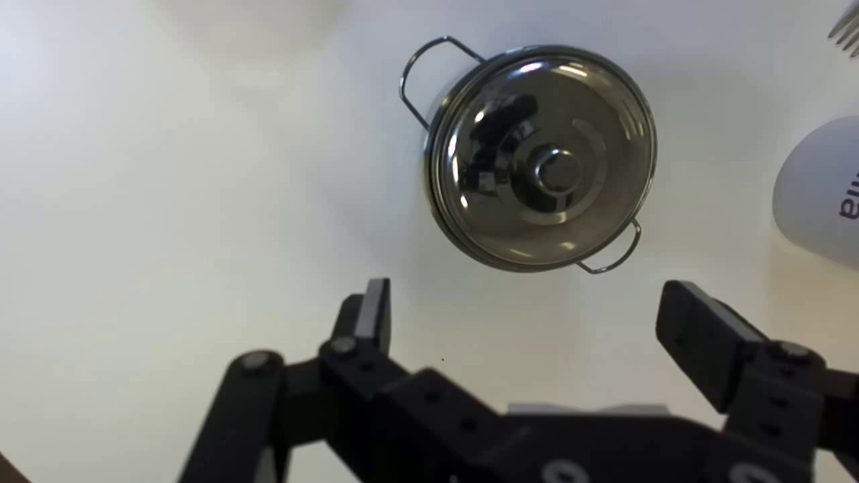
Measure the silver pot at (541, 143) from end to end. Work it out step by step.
Physical size ≈ 9.2 cm
Edge pixels: (424, 149), (654, 168)
Apparent size = √((654 − 424)² + (168 − 149)²) = 231 px
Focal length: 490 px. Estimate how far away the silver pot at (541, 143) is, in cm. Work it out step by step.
Distance = focal length × physical size ÷ apparent size = 490 × 9.2 ÷ 231 = 19.5 cm
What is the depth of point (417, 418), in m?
0.087
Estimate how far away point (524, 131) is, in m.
0.187
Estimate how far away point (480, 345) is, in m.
0.302
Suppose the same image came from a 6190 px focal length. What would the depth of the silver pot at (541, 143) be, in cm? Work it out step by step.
Distance = focal length × physical size ÷ apparent size = 6190 × 9.2 ÷ 231 = 246.5 cm
